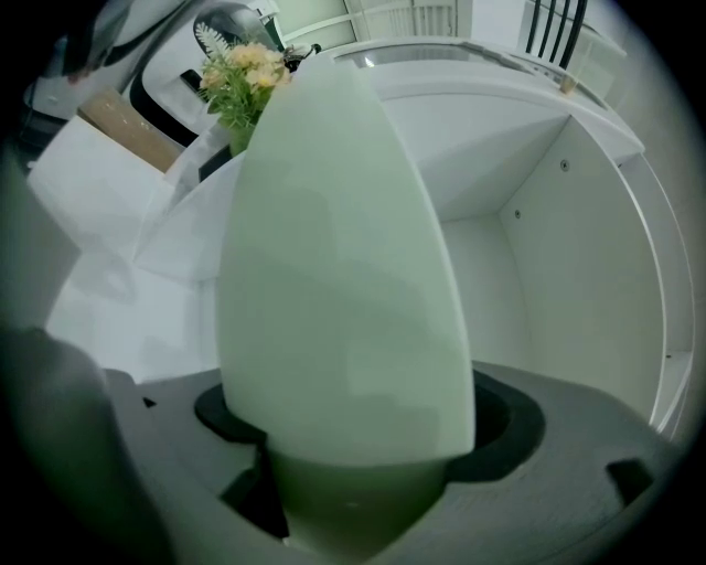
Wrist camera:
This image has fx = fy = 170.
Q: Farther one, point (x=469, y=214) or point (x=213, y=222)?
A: point (x=469, y=214)
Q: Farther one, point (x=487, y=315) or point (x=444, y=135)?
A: point (x=487, y=315)
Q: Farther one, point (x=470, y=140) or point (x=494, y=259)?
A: point (x=494, y=259)
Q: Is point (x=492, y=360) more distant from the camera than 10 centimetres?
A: yes
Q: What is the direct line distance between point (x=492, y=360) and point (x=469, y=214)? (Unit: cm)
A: 27.5
